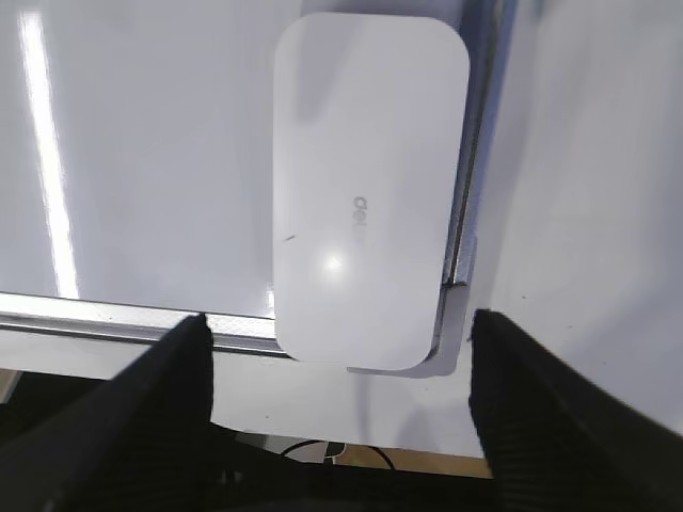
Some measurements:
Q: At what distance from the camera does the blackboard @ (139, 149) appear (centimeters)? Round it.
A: around 22 cm
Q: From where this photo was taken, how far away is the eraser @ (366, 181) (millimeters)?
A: around 180 mm
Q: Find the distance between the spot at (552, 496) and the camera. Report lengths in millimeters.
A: around 81 mm
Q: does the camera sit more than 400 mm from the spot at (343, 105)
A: no
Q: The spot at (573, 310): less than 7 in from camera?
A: no
